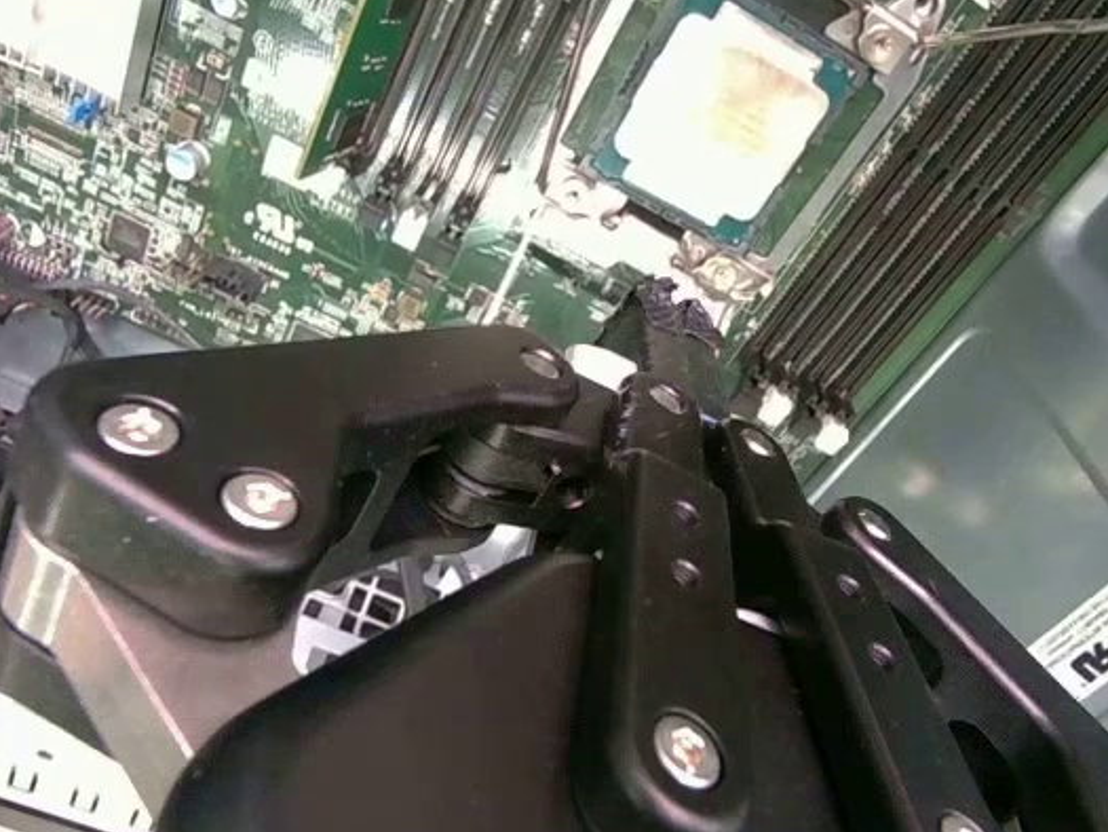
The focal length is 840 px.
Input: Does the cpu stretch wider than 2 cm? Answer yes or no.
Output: yes
